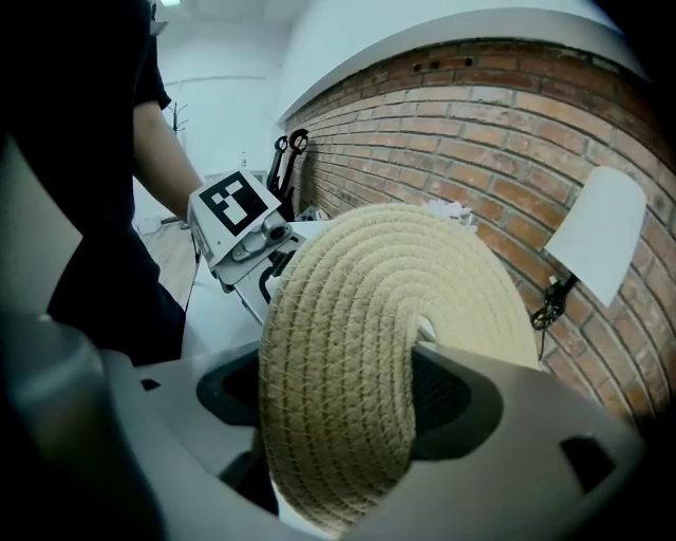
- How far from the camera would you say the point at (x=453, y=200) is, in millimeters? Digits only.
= 375
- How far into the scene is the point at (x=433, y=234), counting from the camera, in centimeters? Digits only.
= 10.2
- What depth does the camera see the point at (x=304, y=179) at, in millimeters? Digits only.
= 1370
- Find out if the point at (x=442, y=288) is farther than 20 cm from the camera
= No
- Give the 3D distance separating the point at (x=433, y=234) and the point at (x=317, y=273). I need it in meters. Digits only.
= 0.084
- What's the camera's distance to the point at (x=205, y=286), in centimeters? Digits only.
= 25.3
